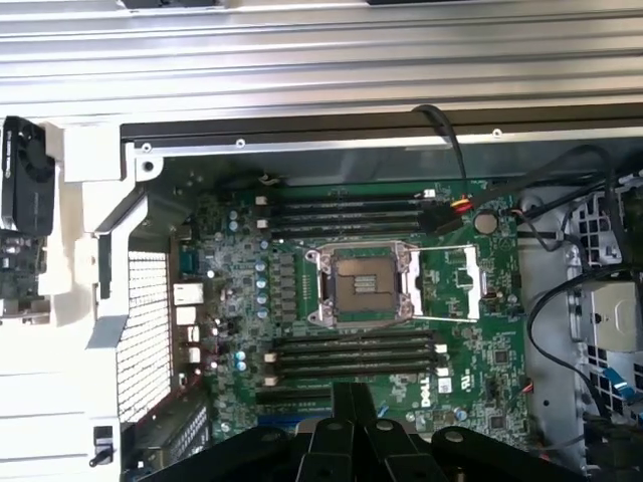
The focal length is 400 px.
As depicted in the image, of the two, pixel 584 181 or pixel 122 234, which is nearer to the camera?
pixel 122 234

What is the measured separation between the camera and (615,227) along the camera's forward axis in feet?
0.890

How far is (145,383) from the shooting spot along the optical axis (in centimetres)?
26.8

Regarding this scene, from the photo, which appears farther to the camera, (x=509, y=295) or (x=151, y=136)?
(x=509, y=295)

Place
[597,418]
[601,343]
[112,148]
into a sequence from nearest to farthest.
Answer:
[112,148]
[601,343]
[597,418]

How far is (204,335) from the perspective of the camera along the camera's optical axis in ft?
1.165

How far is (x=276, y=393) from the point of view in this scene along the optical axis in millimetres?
353

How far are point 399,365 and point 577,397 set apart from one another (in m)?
0.174

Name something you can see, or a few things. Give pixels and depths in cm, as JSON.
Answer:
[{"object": "socket", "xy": [362, 285], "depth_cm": 35.9}]

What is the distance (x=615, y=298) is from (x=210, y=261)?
12.64 inches

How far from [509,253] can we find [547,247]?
35mm

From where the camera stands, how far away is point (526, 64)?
384 millimetres

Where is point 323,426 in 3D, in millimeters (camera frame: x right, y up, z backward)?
(1, -49, -106)

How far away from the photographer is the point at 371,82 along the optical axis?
15.18 inches

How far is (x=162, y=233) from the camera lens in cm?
28.2

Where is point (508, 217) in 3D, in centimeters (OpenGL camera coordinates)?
(17.4, 2.6, -36.4)

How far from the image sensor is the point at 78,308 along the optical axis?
14.47 inches

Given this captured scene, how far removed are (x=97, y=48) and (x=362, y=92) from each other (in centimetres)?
26.4
